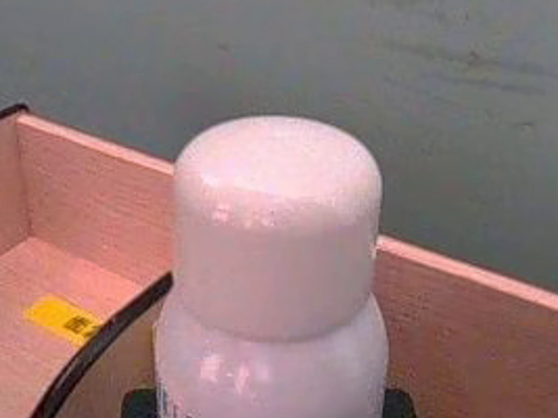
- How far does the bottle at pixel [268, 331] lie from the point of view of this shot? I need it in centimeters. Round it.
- Roughly 12 centimeters from the viewpoint.
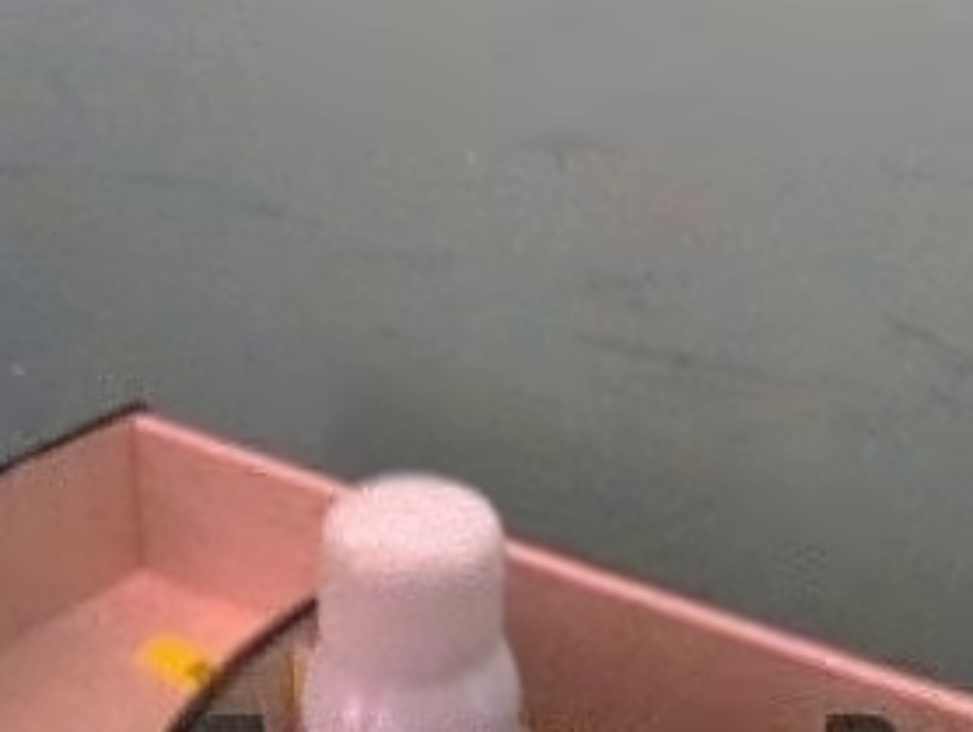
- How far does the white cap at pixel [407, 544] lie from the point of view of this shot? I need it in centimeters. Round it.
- Roughly 25 centimeters from the viewpoint.
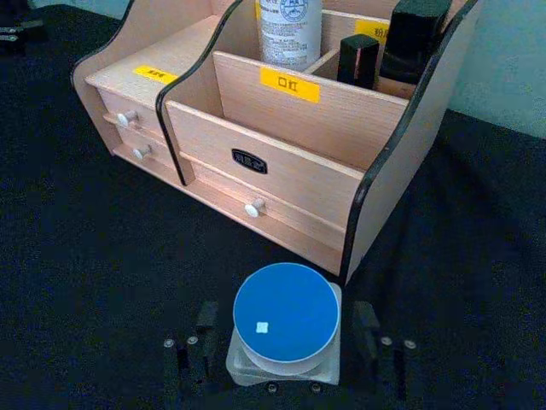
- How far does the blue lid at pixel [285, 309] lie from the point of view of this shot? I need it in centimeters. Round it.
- Roughly 17 centimeters from the viewpoint.
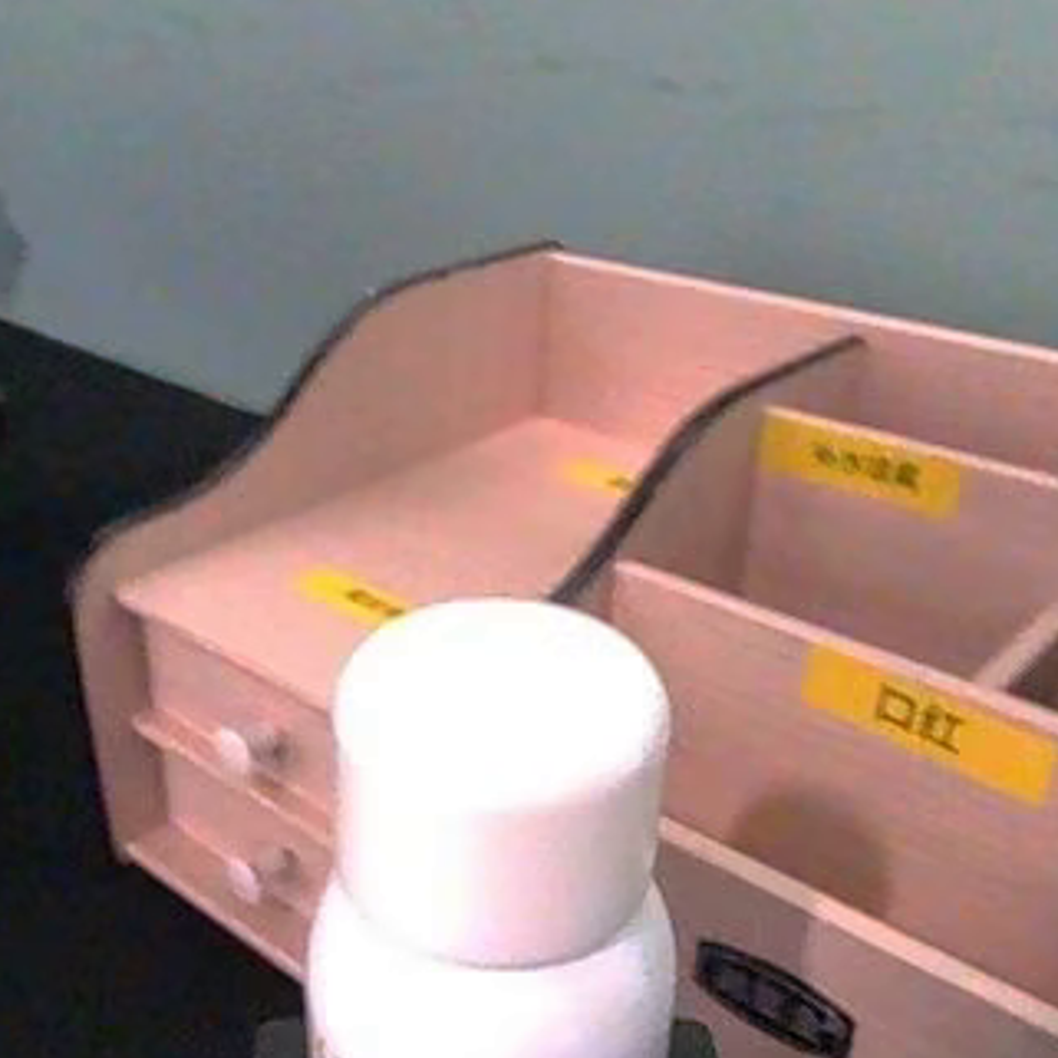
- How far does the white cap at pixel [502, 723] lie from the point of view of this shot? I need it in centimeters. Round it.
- Roughly 12 centimeters from the viewpoint.
